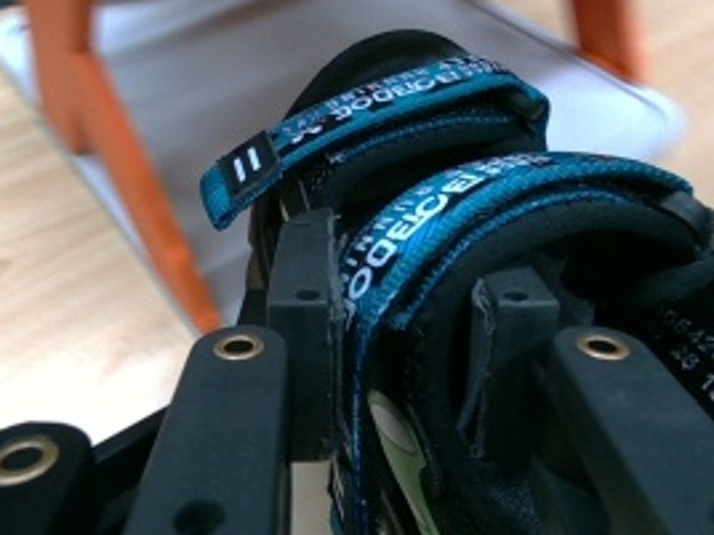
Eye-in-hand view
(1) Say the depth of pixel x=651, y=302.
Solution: Looks like 0.115 m.
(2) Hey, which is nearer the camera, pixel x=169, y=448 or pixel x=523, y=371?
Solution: Should be pixel x=169, y=448.
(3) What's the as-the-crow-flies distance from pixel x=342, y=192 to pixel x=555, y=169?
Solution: About 0.050 m.
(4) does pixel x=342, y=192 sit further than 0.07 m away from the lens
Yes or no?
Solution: Yes
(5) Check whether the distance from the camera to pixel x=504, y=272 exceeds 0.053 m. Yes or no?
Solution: Yes
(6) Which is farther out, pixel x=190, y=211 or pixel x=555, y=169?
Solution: The more distant is pixel x=190, y=211.
